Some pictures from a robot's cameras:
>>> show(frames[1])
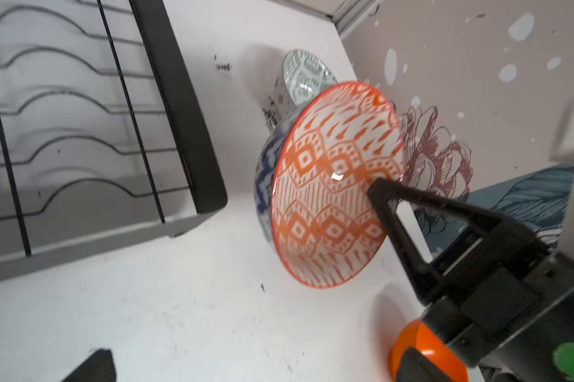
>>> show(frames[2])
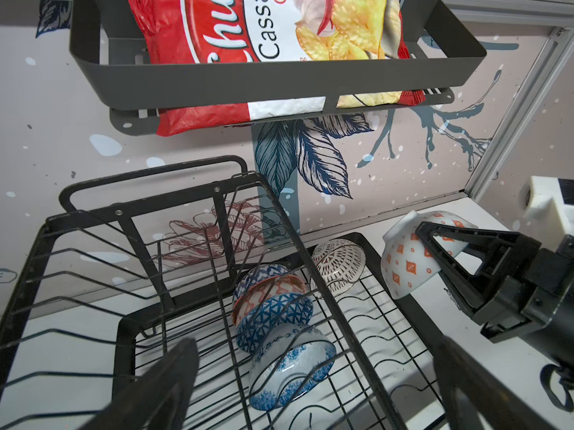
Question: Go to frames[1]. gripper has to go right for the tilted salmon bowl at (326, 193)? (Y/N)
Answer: Y

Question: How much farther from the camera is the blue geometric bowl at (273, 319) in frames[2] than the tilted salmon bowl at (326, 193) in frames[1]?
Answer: 0.087 m

